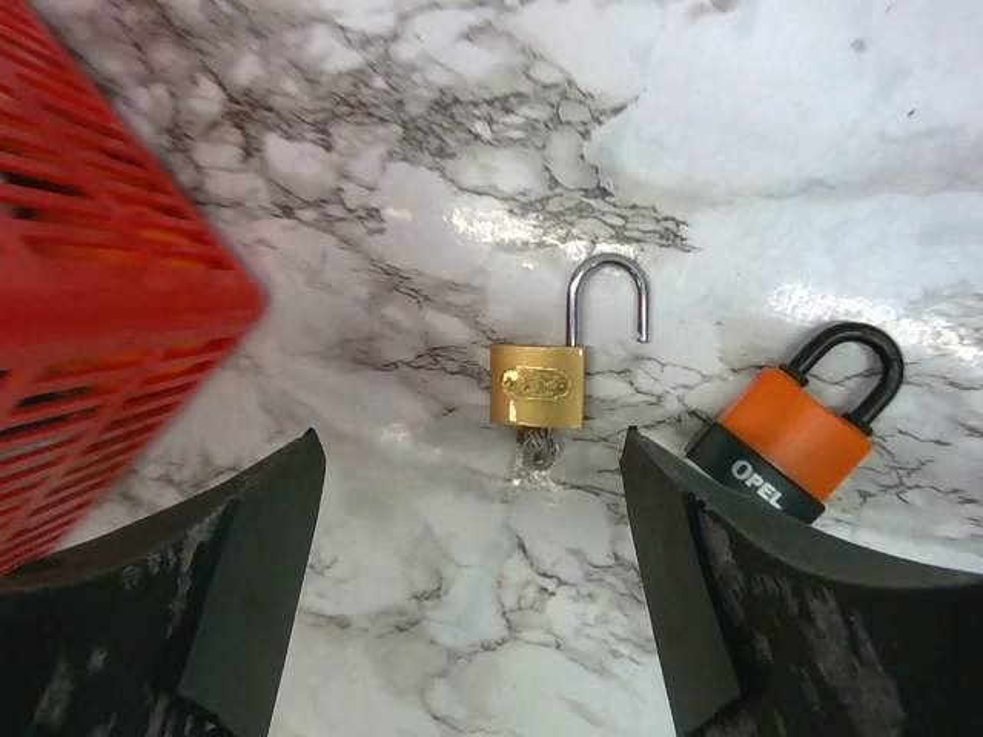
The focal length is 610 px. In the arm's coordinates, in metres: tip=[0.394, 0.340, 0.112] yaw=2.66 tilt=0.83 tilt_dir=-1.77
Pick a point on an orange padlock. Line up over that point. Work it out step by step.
Orange padlock: at (779, 446)
Where the gripper would land: (543, 406)
Offset right in the picture ≈ 0.081 m
Offset up in the picture ≈ -0.008 m
Picture right, in the arm's axes = (cos(yaw), sin(yaw)) = (cos(2.66), sin(2.66)) = (-0.886, 0.463)
Picture up, in the arm's axes = (-sin(yaw), cos(yaw)) = (-0.463, -0.886)
Move = offset right × picture right + offset up × picture up = 0.081 × (-0.886, 0.463) + (-0.008) × (-0.463, -0.886) = (-0.068, 0.045) m
Target = tip + move = (0.394, 0.340) + (-0.068, 0.045) = (0.326, 0.385) m
Distance to move = √((-0.068)² + 0.045²) = 0.082 m
Lined up before moving (within 0.02 m)? 0.082 ≥ 0.02, so no
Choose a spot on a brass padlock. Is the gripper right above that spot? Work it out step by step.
Brass padlock: at (538, 380)
Where the gripper would land: (543, 406)
Offset right in the picture ≈ -0.002 m
Offset up in the picture ≈ 0.010 m
Picture right, in the arm's axes = (cos(yaw), sin(yaw)) = (cos(2.66), sin(2.66)) = (-0.886, 0.463)
Picture up, in the arm's axes = (-sin(yaw), cos(yaw)) = (-0.463, -0.886)
Move = offset right × picture right + offset up × picture up = -0.002 × (-0.886, 0.463) + 0.010 × (-0.463, -0.886) = (-0.003, -0.010) m
Target = tip + move = (0.394, 0.340) + (-0.003, -0.010) = (0.391, 0.330) m
Distance to move = √((-0.003)² + (-0.010)²) = 0.010 m
Lined up (within 0.02 m)? 0.010 < 0.02, so yes
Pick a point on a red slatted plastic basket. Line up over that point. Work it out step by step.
Red slatted plastic basket: at (125, 300)
Where the gripper would land: (543, 406)
Offset right in the picture ≈ -0.113 m
Offset up in the picture ≈ 0.040 m
Picture right, in the arm's axes = (cos(yaw), sin(yaw)) = (cos(2.66), sin(2.66)) = (-0.886, 0.463)
Picture up, in the arm's axes = (-sin(yaw), cos(yaw)) = (-0.463, -0.886)
Move = offset right × picture right + offset up × picture up = -0.113 × (-0.886, 0.463) + 0.040 × (-0.463, -0.886) = (0.082, -0.088) m
Target = tip + move = (0.394, 0.340) + (0.082, -0.088) = (0.476, 0.252) m
Distance to move = √(0.082² + (-0.088)²) = 0.120 m
Lined up before moving (within 0.02 m)? 0.120 ≥ 0.02, so no
